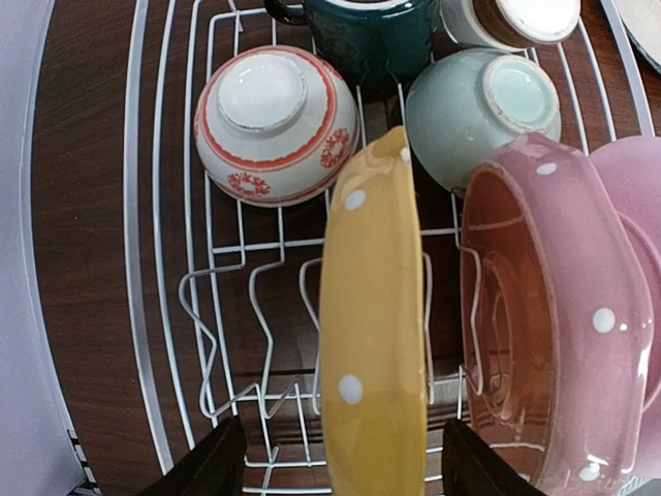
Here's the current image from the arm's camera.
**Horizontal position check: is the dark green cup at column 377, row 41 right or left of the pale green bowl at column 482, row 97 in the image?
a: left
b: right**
a

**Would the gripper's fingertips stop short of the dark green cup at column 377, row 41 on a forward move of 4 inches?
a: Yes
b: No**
a

